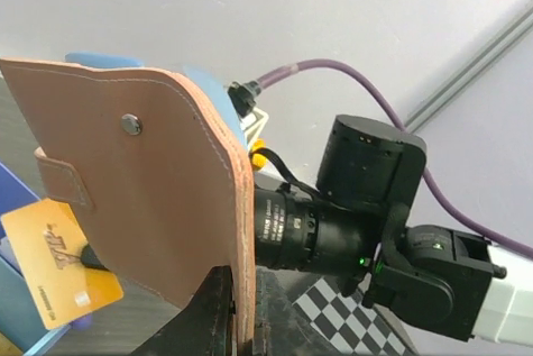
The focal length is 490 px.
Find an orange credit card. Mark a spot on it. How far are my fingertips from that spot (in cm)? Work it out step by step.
Where the fingertips would meet: pixel (237, 282), depth: about 14.9 cm
Orange credit card: pixel (74, 289), depth: about 32.2 cm
Forward = object depth - fingertip depth = 32.2 - 14.9 = 17.3 cm
Right of the fingertips: about -11.2 cm
Down from the fingertips: about 2.6 cm
Total distance = sqrt(forward^2 + right^2 + down^2) = sqrt(17.3^2 + (-11.2)^2 + 2.6^2) = 20.8 cm
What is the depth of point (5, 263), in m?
0.351
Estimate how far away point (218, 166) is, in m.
0.120
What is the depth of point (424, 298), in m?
0.320
